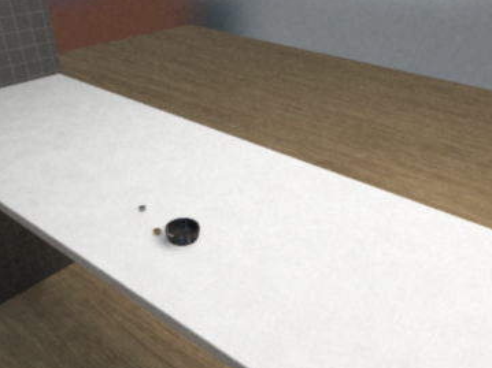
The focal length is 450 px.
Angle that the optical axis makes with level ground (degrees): 30
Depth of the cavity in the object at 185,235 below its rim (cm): 2.2
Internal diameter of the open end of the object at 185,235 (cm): 6.5
